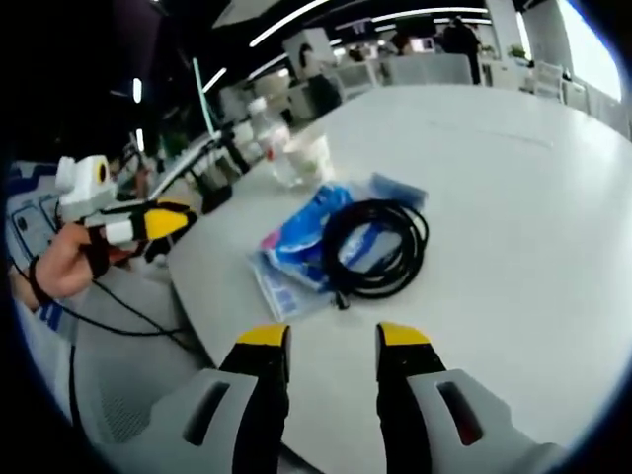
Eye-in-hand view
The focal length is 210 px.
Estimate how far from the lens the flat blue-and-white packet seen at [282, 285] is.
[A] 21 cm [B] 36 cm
[A]

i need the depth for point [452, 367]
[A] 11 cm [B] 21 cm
[A]

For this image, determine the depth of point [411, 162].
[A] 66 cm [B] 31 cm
[B]

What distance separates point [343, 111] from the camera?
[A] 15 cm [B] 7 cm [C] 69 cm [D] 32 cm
[C]

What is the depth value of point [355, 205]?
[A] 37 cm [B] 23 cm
[B]

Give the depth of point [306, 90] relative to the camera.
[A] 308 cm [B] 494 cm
[A]

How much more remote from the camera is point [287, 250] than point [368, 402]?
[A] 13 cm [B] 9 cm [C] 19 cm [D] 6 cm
[B]

